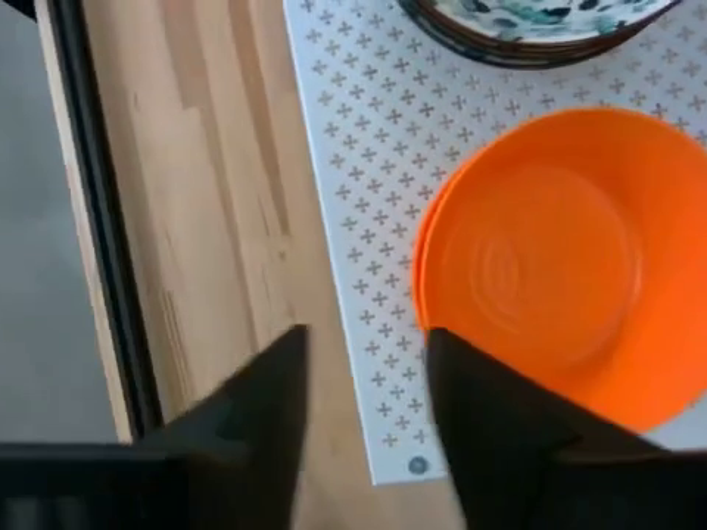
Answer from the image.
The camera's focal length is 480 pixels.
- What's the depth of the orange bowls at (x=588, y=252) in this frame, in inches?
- 8.2 inches.
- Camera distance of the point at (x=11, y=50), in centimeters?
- 128.6 centimeters.
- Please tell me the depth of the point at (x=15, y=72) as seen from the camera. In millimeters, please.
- 1287 millimeters.
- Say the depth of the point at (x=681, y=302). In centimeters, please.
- 19.2 centimeters.
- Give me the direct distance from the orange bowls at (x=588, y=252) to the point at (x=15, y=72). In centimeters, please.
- 159.5 centimeters.
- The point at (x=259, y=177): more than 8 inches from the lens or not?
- Yes.
